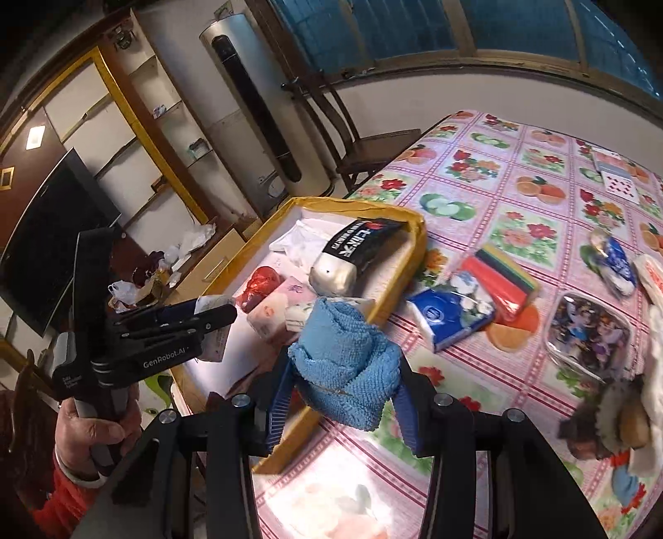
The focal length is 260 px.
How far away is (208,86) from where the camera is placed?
131.7 centimetres

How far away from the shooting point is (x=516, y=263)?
0.729ft

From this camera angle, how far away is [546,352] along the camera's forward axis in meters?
0.172

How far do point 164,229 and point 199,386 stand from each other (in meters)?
1.886

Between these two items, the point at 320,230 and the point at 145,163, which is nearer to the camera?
the point at 320,230

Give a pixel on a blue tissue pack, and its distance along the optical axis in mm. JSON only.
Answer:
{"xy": [447, 315], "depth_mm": 214}

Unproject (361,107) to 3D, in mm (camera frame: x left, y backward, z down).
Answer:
(-155, -1416, -1202)

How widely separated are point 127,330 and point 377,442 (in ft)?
0.747

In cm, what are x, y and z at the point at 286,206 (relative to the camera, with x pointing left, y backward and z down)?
(8.3, -39.3, -12.8)

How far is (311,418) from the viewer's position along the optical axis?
193 mm

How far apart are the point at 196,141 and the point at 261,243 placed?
175.3 cm

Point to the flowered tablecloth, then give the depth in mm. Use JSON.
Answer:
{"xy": [517, 232], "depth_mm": 263}

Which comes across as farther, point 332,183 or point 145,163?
point 332,183

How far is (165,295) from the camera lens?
4.685 ft

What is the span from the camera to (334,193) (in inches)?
81.57

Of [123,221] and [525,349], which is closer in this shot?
[525,349]

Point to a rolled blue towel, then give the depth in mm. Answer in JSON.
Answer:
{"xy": [344, 365], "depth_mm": 91}

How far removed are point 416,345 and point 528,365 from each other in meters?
0.114

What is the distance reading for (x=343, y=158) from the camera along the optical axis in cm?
126.5

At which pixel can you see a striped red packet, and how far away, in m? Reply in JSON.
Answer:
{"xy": [501, 277], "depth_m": 0.221}

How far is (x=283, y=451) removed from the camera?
0.580 feet
